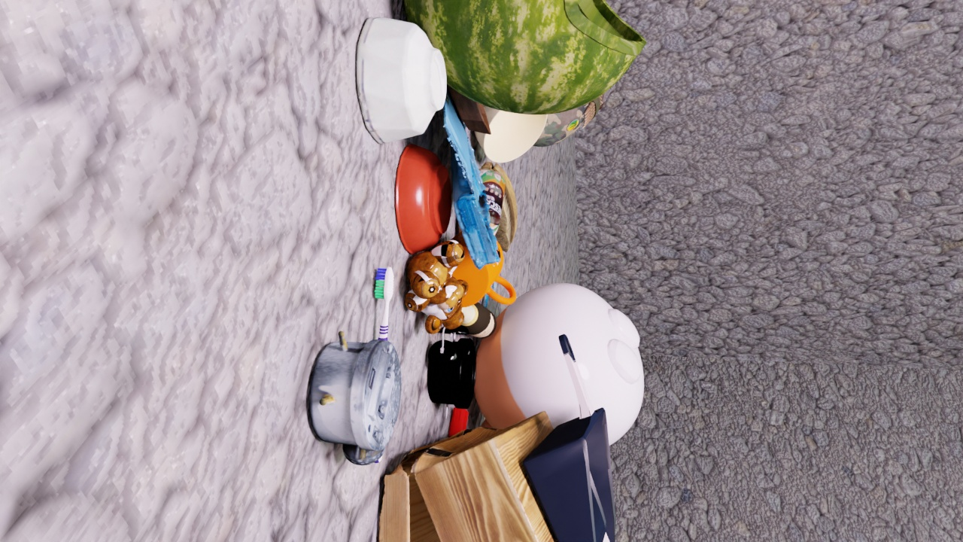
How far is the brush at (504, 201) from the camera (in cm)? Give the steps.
Opposite edges: (490, 161), (506, 251)
Actual span across the line of sight ≈ 14.5 cm
Span in the image = √((506 − 490)² + (251 − 161)²) = 91 px
Focal length ≈ 690 px
Distance = focal length × actual span ÷ span in the image = 690 × 14.5 ÷ 91 = 109.9 cm
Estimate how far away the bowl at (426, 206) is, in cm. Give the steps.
Opposite edges: (413, 144), (412, 254)
Actual span across the line of sight ≈ 12.2 cm
Span in the image = √((413 − 412)² + (254 − 144)²) = 110 px
Distance = focal length × actual span ÷ span in the image = 690 × 12.2 ÷ 110 = 76.5 cm
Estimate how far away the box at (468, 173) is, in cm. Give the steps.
Opposite edges: (447, 99), (484, 265)
Actual span across the line of sight ≈ 20.1 cm
Span in the image = √((484 − 447)² + (265 − 99)²) = 170 px
Distance = focal length × actual span ÷ span in the image = 690 × 20.1 ÷ 170 = 81.6 cm
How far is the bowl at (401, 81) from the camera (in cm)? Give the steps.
Opposite edges: (391, 18), (391, 142)
Actual span across the line of sight ≈ 11.6 cm
Span in the image = 142 − 18 = 124 px
Distance = focal length × actual span ÷ span in the image = 690 × 11.6 ÷ 124 = 64.5 cm
